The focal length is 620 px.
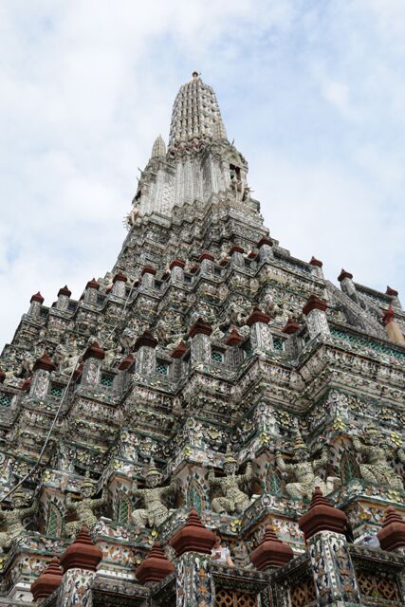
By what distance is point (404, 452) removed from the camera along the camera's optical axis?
34.9 ft

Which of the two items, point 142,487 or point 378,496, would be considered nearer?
point 378,496

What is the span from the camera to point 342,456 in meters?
10.4

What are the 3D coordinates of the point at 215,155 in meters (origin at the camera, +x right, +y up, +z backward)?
(0.80, 8.92, -37.12)

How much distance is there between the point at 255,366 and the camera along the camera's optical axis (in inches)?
503

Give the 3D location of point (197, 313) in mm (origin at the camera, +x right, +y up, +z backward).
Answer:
(-157, -329, -20391)

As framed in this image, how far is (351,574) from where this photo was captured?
5957 mm

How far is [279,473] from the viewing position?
1065cm

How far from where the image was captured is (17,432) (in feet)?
44.9

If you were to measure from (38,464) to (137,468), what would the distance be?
225 centimetres

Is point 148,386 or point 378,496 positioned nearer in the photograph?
point 378,496

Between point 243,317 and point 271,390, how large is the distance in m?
6.93

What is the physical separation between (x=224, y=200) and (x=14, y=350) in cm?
1349

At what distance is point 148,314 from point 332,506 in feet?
54.5

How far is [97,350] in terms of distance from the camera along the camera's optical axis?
1477 centimetres

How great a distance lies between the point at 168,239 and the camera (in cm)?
3222

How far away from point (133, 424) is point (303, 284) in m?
9.58

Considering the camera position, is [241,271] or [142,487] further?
[241,271]

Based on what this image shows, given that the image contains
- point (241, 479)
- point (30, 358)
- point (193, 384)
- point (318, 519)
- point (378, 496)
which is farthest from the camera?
point (30, 358)

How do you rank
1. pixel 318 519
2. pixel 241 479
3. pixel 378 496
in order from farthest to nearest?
pixel 241 479 > pixel 378 496 > pixel 318 519

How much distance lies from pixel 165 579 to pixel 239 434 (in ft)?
19.2

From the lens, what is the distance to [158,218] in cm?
3428

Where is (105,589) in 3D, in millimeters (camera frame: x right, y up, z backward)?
(-1024, -3026, -6535)
